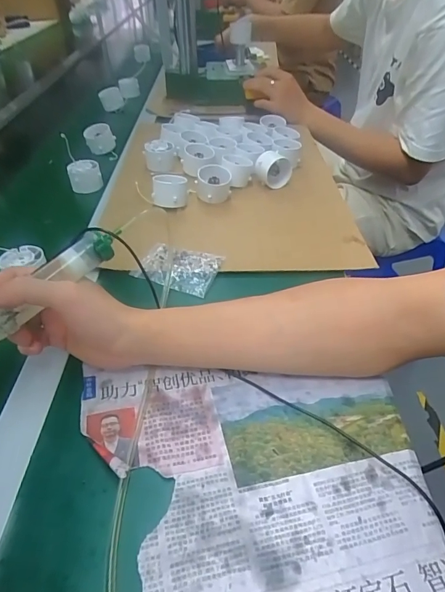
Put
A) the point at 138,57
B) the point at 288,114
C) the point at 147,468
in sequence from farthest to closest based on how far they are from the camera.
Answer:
the point at 138,57
the point at 288,114
the point at 147,468

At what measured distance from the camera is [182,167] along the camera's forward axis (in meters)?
0.70

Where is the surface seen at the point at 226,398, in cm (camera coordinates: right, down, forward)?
(0.4, 9.1, 36.5)

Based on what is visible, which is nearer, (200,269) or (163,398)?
(163,398)

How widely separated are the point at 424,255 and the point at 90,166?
2.931 ft

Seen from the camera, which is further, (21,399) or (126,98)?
(126,98)

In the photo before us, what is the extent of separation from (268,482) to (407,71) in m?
0.79

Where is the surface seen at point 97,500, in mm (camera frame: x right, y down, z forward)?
(-90, 147, 297)

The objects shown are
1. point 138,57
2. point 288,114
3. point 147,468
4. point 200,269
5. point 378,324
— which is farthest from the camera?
point 138,57

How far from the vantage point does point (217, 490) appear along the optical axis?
30.3 cm

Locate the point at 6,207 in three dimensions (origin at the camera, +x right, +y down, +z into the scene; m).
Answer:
(-0.685, -0.283, 1.308)

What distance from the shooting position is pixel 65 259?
34.7cm

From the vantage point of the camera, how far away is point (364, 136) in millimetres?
911

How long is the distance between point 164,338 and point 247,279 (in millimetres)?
167

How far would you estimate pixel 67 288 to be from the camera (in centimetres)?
32.7

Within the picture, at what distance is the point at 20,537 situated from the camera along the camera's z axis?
11.00 inches

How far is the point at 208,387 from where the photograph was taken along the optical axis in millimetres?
374

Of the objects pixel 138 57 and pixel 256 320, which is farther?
pixel 138 57

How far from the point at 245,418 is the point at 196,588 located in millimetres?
127

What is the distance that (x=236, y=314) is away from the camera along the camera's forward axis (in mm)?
364

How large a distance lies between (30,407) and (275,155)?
1.635 feet

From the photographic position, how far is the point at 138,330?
351 millimetres

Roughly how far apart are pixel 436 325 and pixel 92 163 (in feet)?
1.85
